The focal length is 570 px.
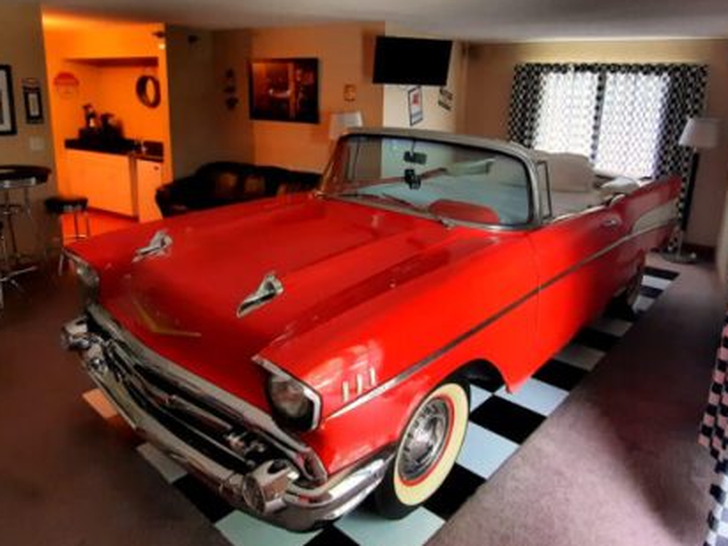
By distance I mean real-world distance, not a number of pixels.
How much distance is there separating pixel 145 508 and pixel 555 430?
1921mm

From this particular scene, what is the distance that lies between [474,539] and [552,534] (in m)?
0.30

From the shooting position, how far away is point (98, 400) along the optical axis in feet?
9.70

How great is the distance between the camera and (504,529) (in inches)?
86.3

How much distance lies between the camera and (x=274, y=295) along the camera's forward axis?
198 cm

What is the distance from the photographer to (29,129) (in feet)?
16.6

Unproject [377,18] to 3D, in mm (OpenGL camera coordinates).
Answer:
(122, 2458, -5452)

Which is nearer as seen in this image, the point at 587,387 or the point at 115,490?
the point at 115,490

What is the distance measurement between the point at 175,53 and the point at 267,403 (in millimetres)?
6086

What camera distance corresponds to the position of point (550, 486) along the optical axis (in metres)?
2.44

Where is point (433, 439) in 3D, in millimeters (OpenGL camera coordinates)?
(277, -664, -2298)

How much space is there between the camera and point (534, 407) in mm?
3086

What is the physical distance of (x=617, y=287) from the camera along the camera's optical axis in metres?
3.67

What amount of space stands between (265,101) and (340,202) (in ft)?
13.9

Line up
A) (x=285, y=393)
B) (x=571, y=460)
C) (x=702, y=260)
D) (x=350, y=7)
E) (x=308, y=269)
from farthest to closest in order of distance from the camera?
(x=702, y=260), (x=350, y=7), (x=571, y=460), (x=308, y=269), (x=285, y=393)

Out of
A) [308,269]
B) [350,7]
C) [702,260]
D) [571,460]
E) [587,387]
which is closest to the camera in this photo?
[308,269]

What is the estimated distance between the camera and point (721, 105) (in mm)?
6241

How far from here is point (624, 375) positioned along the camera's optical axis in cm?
347

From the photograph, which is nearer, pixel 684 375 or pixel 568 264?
pixel 568 264

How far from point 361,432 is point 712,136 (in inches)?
222

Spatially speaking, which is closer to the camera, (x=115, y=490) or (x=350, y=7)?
(x=115, y=490)

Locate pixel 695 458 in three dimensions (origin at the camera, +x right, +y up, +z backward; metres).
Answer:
(1.52, -0.85, -2.67)

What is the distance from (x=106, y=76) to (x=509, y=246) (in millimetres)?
7757
